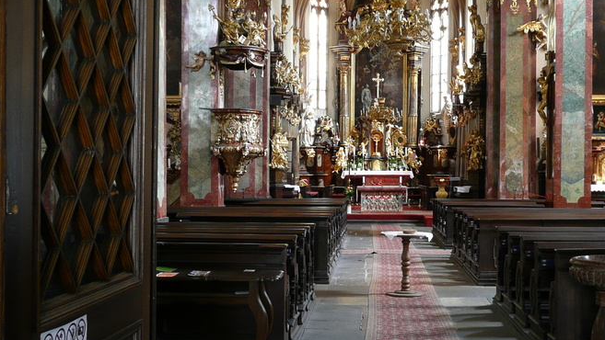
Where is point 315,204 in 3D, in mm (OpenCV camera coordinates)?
(228, 585, 13072)

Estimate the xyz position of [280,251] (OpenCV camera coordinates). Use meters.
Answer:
(-0.17, 0.64, 6.07)

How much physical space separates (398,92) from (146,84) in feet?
97.8

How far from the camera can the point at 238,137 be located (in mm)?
11360

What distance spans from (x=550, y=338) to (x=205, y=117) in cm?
687

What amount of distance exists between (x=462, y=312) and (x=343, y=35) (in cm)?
2576

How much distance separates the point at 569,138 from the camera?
1097 centimetres

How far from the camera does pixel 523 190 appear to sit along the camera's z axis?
606 inches

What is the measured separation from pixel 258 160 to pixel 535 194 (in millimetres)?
6041

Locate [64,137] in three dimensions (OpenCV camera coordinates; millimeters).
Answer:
(-724, -101, 2421)

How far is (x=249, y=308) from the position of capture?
5.84 meters

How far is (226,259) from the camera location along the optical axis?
618cm

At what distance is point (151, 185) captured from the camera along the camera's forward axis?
117 inches

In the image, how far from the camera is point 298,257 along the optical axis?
23.8ft

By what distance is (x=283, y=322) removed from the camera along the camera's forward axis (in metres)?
5.80

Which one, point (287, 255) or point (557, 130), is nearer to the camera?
point (287, 255)

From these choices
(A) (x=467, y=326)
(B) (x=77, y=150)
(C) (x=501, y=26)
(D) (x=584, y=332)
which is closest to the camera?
(B) (x=77, y=150)

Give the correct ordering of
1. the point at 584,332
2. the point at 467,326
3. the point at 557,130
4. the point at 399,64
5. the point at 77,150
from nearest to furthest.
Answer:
the point at 77,150 < the point at 584,332 < the point at 467,326 < the point at 557,130 < the point at 399,64

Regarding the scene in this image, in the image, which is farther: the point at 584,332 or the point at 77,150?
the point at 584,332

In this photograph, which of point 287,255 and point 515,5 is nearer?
point 287,255

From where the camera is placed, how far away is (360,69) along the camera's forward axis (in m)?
32.5

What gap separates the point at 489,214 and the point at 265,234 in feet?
13.7

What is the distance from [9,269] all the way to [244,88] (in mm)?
13072
